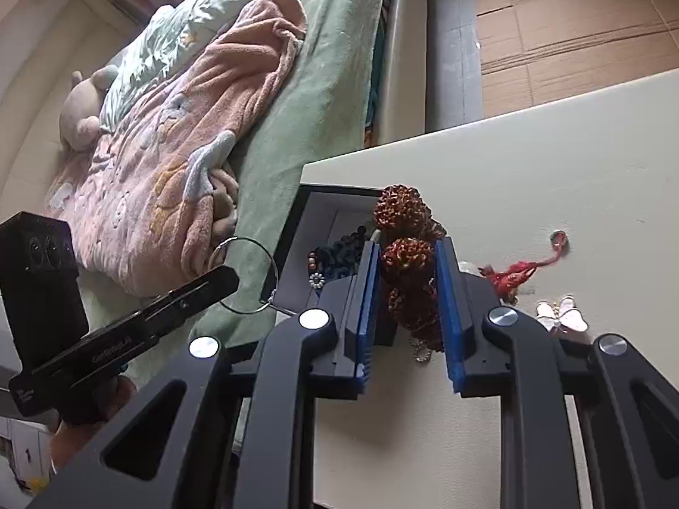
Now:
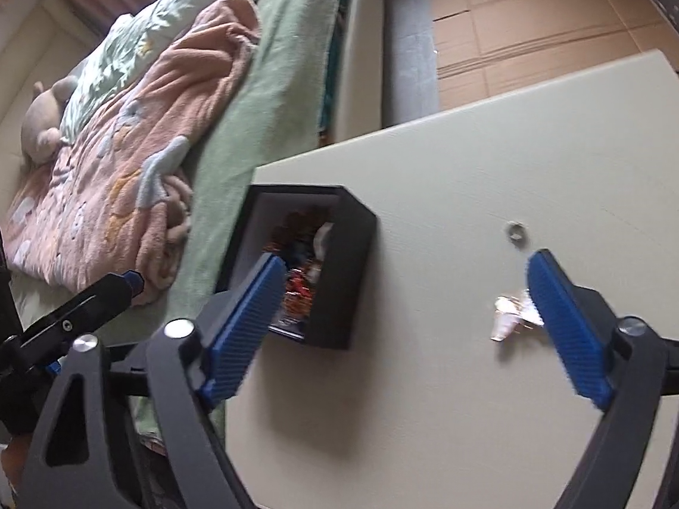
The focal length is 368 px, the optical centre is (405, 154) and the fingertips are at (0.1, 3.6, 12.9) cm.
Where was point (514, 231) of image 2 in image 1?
[558, 239]
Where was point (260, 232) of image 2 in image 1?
[310, 230]
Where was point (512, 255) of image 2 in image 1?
[553, 261]
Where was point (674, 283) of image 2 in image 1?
out of view
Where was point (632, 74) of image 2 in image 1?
[669, 85]
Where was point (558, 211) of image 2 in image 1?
[596, 219]
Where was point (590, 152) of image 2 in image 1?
[630, 163]
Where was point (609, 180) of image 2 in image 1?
[646, 191]
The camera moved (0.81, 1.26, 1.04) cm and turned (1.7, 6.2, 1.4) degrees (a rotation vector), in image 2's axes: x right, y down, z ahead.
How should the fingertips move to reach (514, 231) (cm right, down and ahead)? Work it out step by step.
Same point in image 1: (558, 239)
Lens distortion: too large to triangulate
Depth by eye ~ 25.2 cm
Right of the camera ~ 7.8 cm
Down from the camera ~ 5.6 cm
Offset = (right, down, depth) - fingertips = (7.8, 5.6, 25.2) - (0.1, 3.6, 12.9) = (7.7, 2.0, 12.3) cm
Between the fingers? no
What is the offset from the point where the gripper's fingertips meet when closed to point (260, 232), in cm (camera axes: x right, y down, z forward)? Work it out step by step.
Same point in image 1: (310, 230)
Lens distortion: too large to triangulate
Depth by eye ~ 31.1 cm
Right of the camera ~ -13.2 cm
Down from the camera ~ 7.1 cm
Offset = (right, down, depth) - fingertips = (-13.2, 7.1, 31.1) - (0.1, 3.6, 12.9) = (-13.3, 3.5, 18.2) cm
Between the fingers? no
